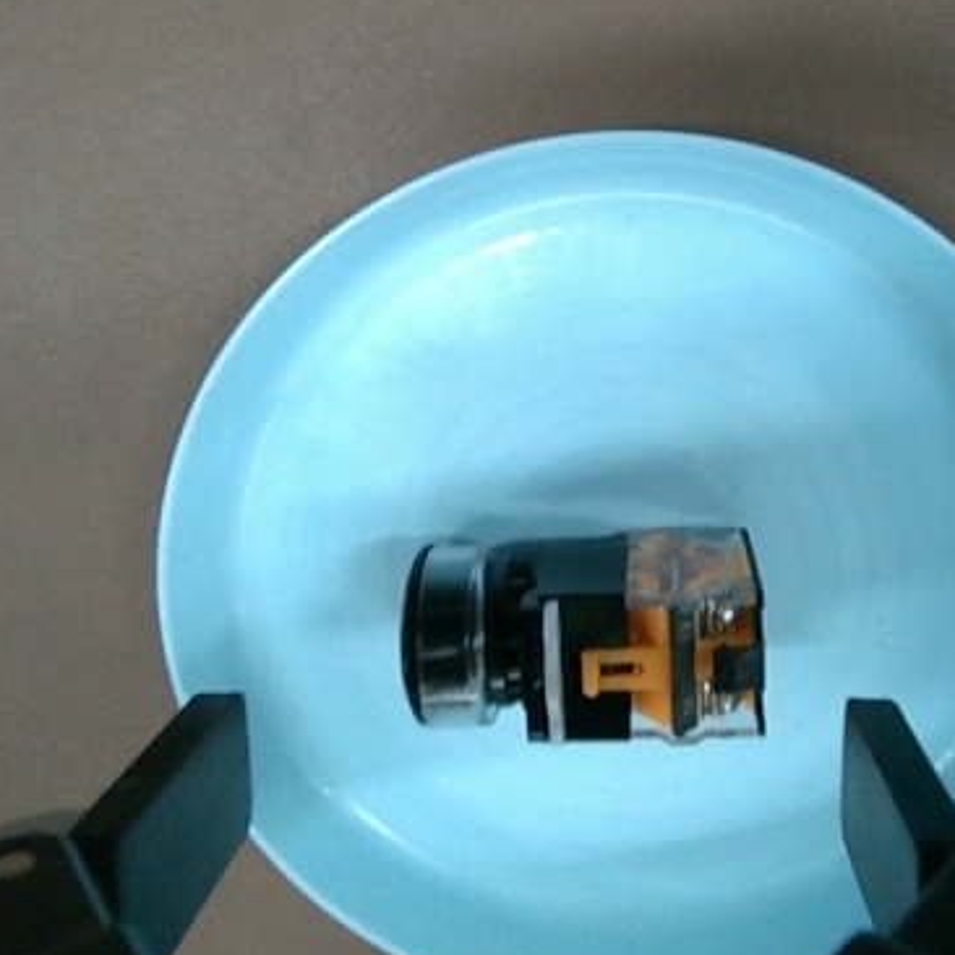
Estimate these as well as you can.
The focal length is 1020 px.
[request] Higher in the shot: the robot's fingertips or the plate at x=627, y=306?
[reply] In the shot, the plate at x=627, y=306 appears higher than the robot's fingertips.
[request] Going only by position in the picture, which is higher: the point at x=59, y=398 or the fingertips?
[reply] In the picture, the point at x=59, y=398 appears higher than the fingertips.
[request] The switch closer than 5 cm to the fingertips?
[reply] Yes.
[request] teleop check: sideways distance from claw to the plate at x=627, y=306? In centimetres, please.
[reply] Centering the tool tip on the plate calls for a sideways translation of 1.4 cm right.
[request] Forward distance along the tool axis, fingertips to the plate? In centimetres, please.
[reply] The forward offset of the plate from the gripper's fingertips along the approach axis is 3.7 cm.
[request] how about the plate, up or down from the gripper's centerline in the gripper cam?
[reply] To point straight at the plate, the robot's hand shifts in its camera picture up.
